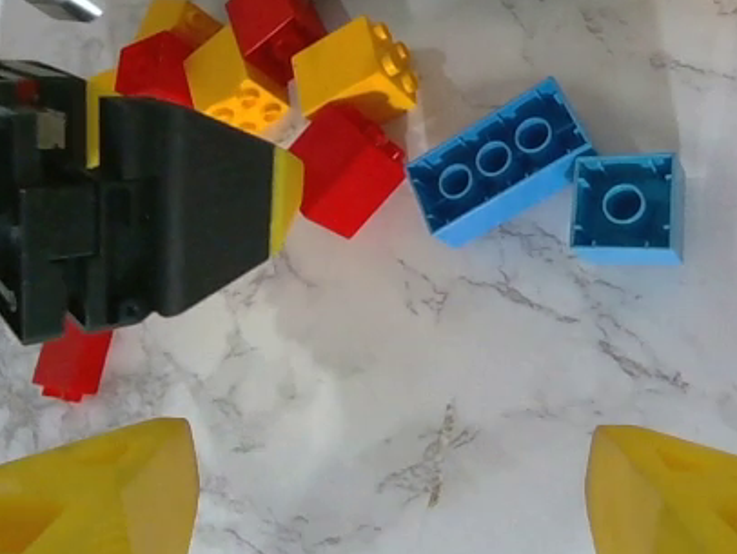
Suppose you stand behind the camera facing the same way. Which shoulder, left or right, is the blue brick at pixel column 510, row 160 farther from?
left
Dragging the blue brick at pixel column 510, row 160 to the left in the image: away from the centre or toward the centre?
toward the centre
